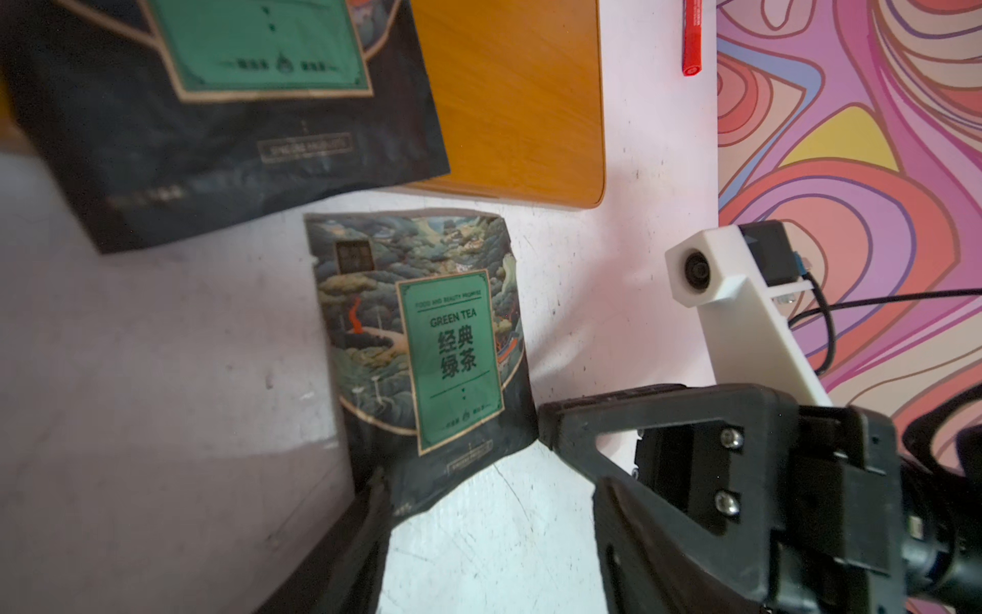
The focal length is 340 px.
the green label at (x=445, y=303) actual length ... 51 mm
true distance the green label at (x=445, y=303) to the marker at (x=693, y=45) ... 384 mm
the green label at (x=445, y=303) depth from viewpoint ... 115 mm
